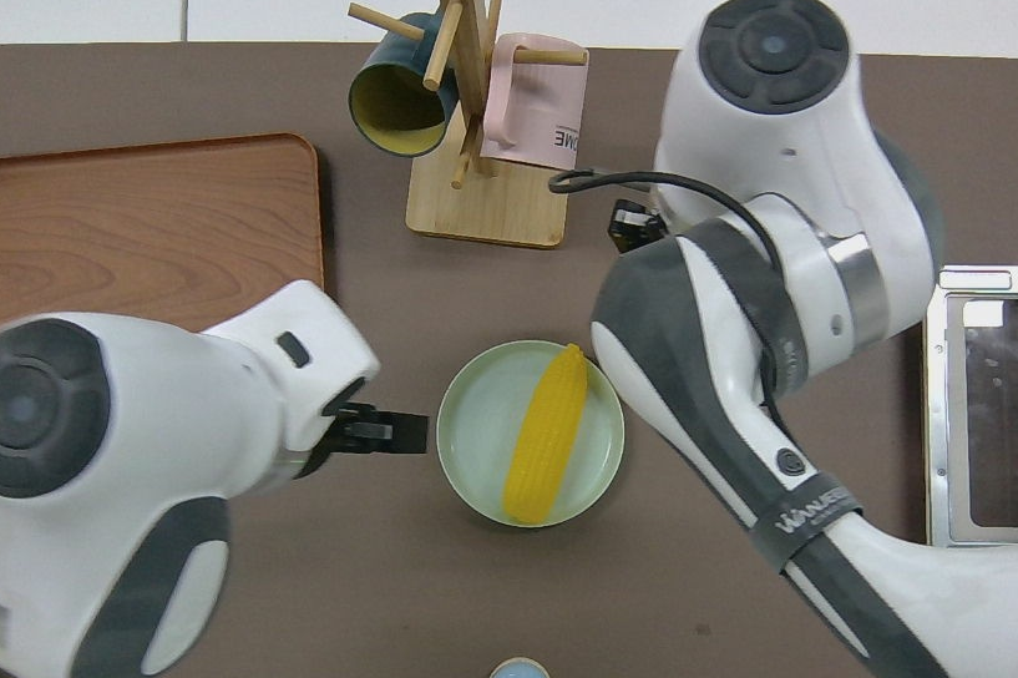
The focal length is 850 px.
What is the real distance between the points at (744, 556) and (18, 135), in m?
0.856
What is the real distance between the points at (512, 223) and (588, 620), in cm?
40.3
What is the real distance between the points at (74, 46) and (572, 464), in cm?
67.6
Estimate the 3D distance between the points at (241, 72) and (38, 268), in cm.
28.6
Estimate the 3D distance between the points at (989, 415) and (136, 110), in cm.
92.1
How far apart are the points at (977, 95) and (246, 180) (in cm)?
76.0
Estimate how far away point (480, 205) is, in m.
0.862
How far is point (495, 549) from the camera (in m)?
0.844
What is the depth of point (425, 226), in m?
0.866
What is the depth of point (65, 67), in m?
0.883
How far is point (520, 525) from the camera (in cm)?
82.5
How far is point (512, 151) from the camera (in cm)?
68.7
